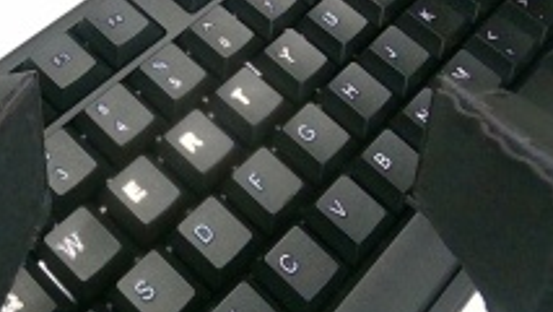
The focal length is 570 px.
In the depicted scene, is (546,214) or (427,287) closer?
(546,214)

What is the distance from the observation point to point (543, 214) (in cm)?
7.8

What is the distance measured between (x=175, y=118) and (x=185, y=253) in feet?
0.12

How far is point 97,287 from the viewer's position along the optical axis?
121mm

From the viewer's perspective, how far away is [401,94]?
161mm

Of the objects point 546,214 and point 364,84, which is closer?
point 546,214

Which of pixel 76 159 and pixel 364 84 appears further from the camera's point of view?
pixel 364 84

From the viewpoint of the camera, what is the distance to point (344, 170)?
0.15 m

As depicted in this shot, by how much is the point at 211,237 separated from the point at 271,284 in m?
0.02

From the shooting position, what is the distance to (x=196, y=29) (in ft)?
0.50

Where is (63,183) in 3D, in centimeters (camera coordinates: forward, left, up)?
(12.7, 5.0, -0.6)

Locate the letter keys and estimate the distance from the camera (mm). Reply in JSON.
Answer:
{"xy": [216, 146], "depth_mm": 140}

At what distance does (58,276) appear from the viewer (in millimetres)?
119

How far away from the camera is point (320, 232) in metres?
0.14

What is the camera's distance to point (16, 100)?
9.0 cm

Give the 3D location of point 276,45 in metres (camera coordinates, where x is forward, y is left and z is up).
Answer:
(0.156, 0.001, 0.030)

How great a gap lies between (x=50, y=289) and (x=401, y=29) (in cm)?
12.1
